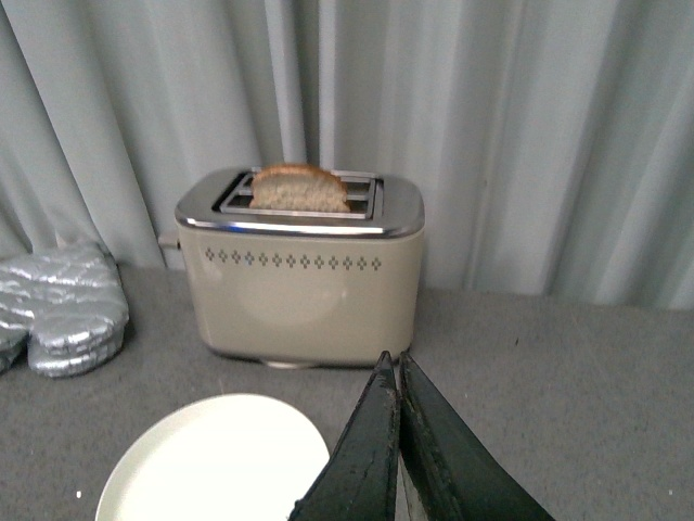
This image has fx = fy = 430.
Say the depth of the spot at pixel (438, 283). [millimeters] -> 653
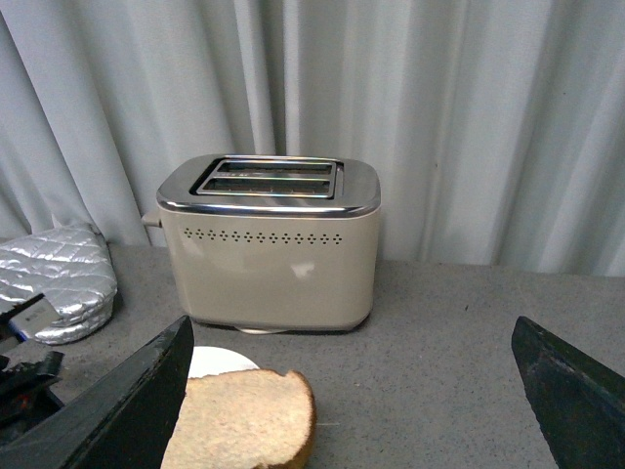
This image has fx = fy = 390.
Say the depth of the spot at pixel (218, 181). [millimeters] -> 449
